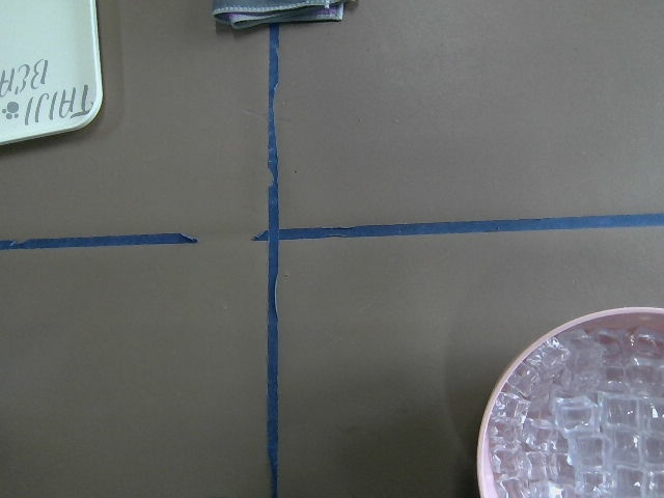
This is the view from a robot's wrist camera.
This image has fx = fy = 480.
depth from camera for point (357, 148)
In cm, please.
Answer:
Approximately 43.5 cm
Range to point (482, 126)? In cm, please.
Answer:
Approximately 41.8 cm
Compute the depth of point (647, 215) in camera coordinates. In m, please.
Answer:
Approximately 0.390 m
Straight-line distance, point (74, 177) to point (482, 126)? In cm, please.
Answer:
Approximately 39.6 cm
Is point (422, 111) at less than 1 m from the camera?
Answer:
Yes
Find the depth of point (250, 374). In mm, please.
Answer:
Approximately 432 mm
